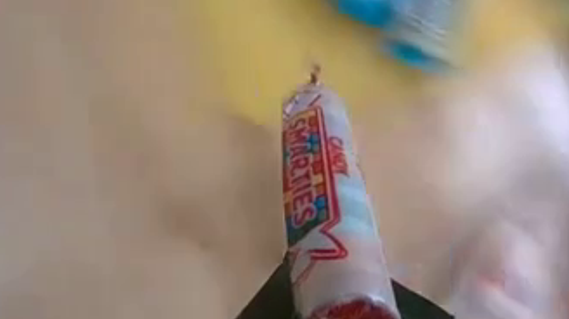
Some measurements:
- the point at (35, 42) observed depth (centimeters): 24.2
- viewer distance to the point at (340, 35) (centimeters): 29.5
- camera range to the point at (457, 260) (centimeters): 29.2
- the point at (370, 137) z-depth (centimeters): 29.0
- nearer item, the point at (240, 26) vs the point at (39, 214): point at (39, 214)
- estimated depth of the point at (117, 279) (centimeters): 23.3
